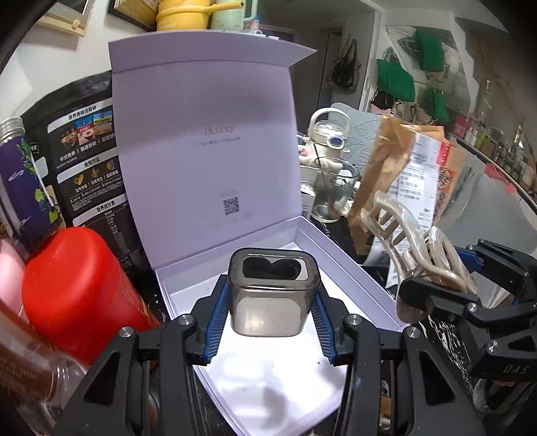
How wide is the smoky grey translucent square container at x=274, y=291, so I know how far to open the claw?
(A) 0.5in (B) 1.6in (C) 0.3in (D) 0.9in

(B) 1.6in

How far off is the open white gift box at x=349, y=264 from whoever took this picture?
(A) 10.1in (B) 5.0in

(A) 10.1in

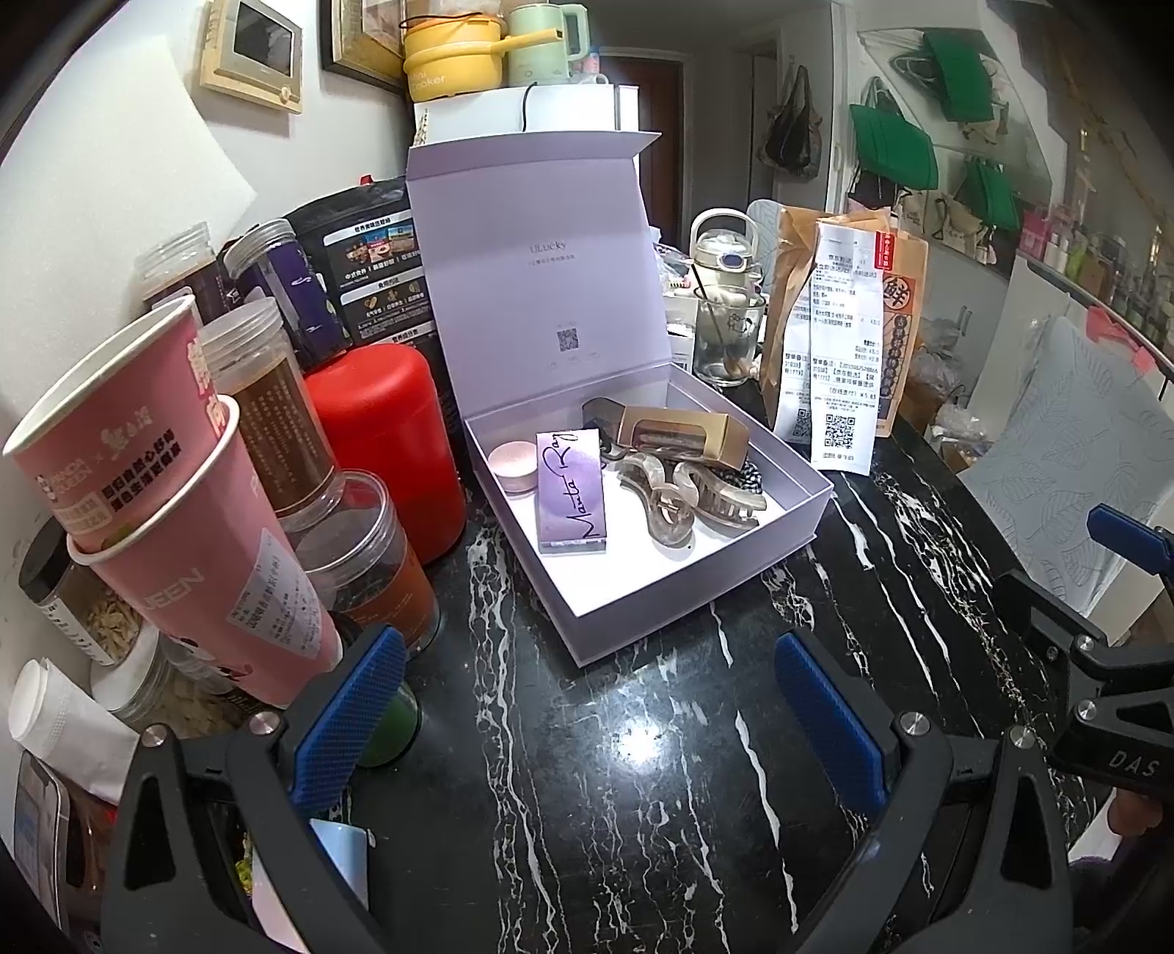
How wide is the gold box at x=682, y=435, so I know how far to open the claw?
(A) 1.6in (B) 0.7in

(A) 1.6in

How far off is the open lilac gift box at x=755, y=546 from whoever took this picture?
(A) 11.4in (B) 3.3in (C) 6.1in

(A) 11.4in

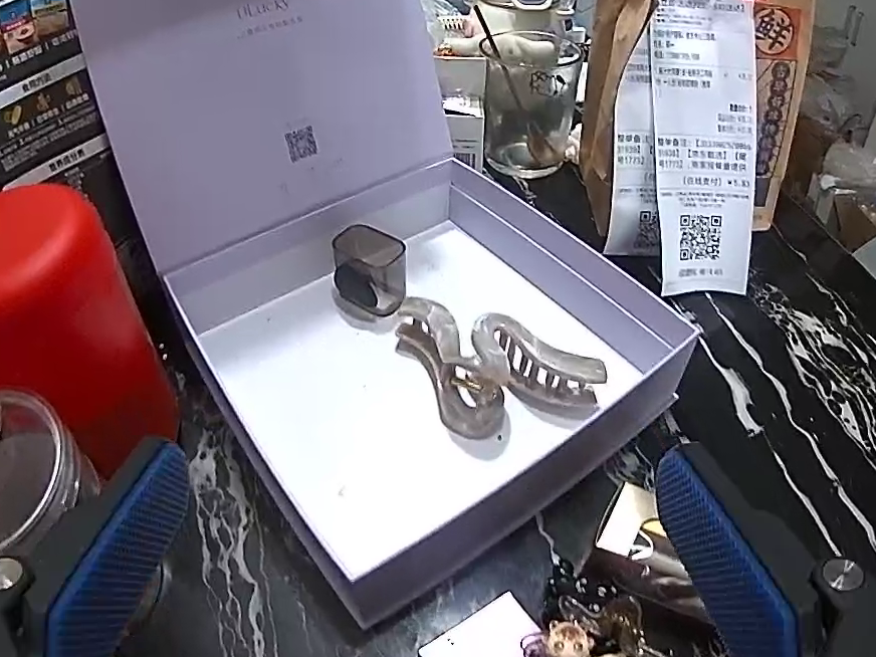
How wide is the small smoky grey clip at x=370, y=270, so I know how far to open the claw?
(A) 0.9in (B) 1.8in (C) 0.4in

(B) 1.8in

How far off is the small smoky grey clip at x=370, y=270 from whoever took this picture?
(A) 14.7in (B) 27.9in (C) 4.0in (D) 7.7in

(A) 14.7in

